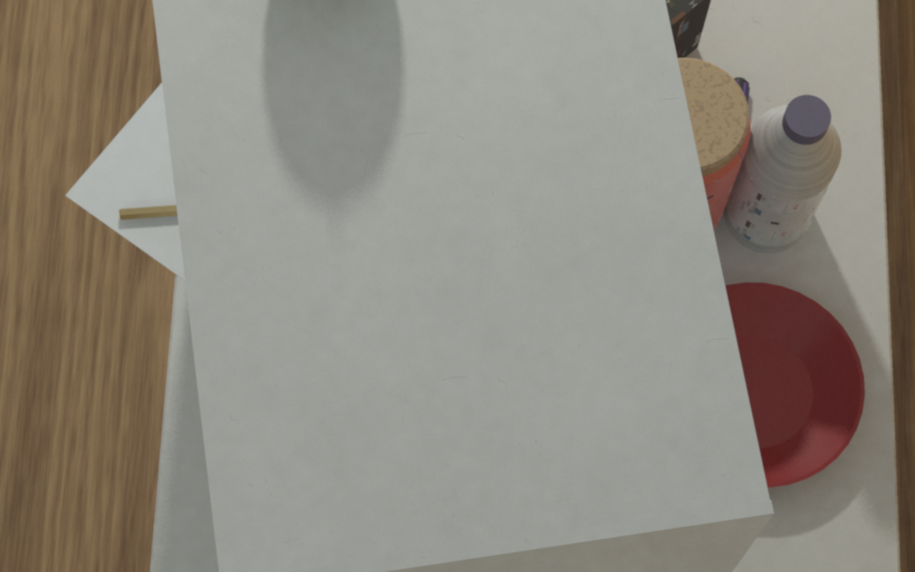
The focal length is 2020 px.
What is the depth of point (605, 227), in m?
1.013
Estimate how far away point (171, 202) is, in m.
1.471
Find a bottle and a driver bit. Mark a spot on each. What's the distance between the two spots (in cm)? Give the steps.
Bottle: pixel (783, 175), depth ≈ 134.4 cm
Driver bit: pixel (148, 212), depth ≈ 146.0 cm
Offset across the image ≈ 44.1 cm
Depth offset = 146.0 − 134.4 = 11.6 cm
Total distance = √(offset across the image² + depth offset²) = √(44.1² + 11.6²) = 45.6 cm
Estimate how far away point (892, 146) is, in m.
2.172
